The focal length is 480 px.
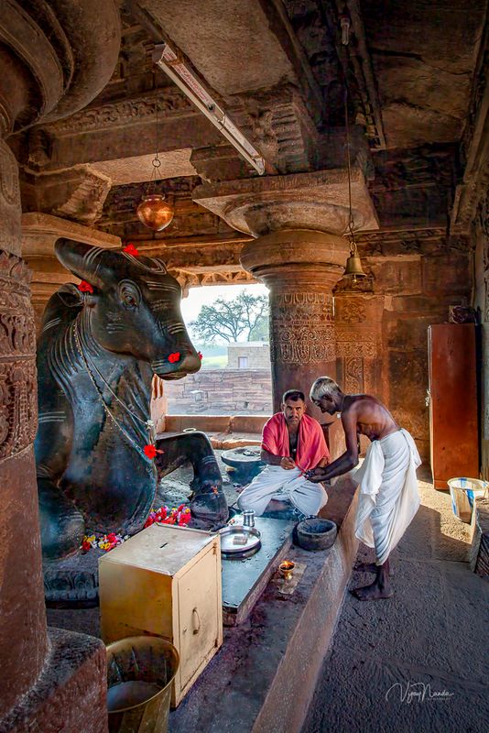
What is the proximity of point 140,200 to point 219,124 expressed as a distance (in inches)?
168

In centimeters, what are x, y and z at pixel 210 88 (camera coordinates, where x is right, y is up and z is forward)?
(-22, 175, 301)

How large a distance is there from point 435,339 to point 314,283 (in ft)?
6.32

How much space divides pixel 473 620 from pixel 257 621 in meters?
1.59

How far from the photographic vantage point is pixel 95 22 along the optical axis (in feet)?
4.14

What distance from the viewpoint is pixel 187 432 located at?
3.56 m

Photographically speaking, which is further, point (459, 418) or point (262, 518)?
point (459, 418)

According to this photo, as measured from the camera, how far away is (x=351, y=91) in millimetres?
3926

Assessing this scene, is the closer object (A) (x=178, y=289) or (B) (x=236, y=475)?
(A) (x=178, y=289)

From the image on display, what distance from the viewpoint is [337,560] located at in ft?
10.3

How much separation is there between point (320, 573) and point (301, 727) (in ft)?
2.49

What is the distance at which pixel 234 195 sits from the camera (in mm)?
4035

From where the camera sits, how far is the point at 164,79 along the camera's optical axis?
391 centimetres

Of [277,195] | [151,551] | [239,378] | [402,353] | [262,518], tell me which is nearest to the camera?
[151,551]

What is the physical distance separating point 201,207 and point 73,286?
4428 millimetres

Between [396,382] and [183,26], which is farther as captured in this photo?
[396,382]

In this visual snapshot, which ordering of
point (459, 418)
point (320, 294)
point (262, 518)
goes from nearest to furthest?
point (262, 518)
point (320, 294)
point (459, 418)

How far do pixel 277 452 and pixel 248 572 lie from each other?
1.56 meters

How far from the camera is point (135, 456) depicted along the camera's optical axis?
278 centimetres

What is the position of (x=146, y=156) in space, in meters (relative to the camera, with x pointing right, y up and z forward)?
(-0.87, 1.88, 4.28)

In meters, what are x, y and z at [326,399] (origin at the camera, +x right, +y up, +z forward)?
(0.62, -0.25, 3.63)

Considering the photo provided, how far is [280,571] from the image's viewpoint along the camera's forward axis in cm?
271

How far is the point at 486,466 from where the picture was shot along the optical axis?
15.9 ft
